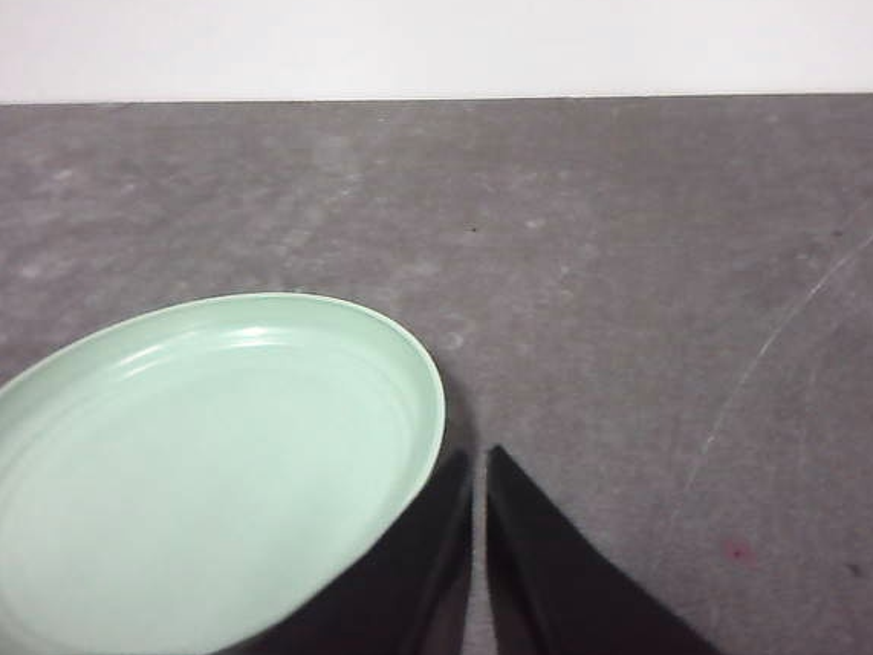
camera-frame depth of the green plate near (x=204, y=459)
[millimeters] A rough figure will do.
Looks like 294 millimeters.
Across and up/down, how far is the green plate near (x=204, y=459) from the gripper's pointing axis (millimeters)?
Move 116 millimeters left and 96 millimeters down.
